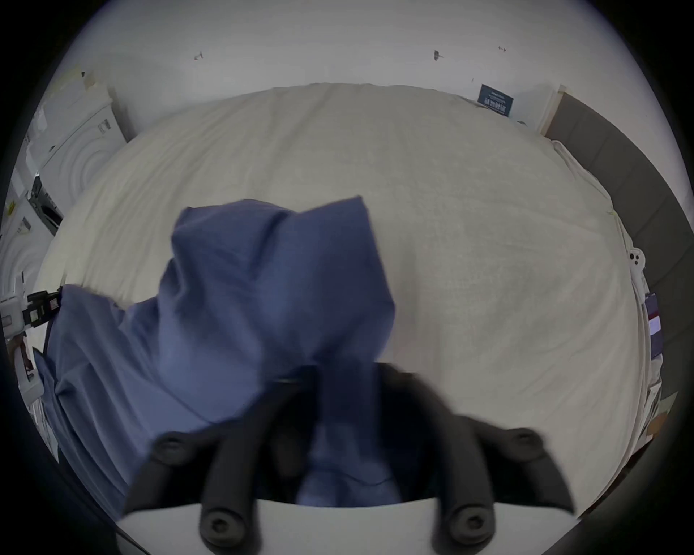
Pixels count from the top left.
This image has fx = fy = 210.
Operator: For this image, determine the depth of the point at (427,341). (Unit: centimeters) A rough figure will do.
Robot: 12
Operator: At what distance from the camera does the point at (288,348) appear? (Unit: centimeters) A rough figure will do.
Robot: 12
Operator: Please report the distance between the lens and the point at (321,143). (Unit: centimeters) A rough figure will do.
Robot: 22
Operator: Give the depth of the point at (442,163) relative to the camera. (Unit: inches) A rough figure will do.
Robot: 8
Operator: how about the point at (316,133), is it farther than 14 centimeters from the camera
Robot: yes
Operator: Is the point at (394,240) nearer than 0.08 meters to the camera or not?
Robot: no
